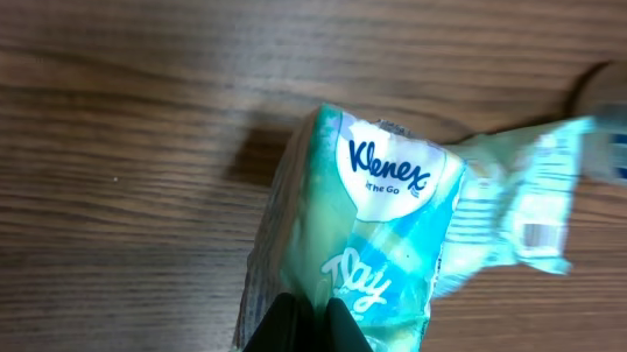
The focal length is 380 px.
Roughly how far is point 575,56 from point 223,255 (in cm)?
20.4

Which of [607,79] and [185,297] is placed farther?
[607,79]

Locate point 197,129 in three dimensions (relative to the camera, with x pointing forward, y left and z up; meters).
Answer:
(0.151, 0.046, 0.018)

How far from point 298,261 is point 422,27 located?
0.13 m

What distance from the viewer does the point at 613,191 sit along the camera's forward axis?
0.23 meters

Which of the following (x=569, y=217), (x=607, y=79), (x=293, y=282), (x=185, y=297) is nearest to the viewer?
(x=293, y=282)

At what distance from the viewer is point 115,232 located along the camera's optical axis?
15.0 cm

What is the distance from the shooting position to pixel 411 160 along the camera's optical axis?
9.8cm

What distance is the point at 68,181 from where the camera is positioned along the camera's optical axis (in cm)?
14.1

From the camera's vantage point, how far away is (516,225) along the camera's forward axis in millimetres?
176

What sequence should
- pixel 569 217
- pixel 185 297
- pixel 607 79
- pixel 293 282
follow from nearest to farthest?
pixel 293 282 < pixel 185 297 < pixel 607 79 < pixel 569 217

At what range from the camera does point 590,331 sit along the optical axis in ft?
0.81

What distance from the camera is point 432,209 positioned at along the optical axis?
0.10 metres

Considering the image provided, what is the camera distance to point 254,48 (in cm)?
15.1

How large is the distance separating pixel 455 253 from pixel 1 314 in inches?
7.06

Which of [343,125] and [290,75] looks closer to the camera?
[343,125]

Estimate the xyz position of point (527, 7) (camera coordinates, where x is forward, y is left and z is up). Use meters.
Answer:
(0.183, -0.103, 0.081)

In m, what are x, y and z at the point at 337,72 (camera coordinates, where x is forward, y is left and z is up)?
(0.162, -0.010, 0.044)

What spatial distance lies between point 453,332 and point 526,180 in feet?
0.32

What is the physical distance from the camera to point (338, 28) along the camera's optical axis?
0.16m

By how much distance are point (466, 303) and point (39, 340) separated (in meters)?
0.21

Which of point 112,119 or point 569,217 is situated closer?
point 112,119

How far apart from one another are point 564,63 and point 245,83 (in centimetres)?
16.5
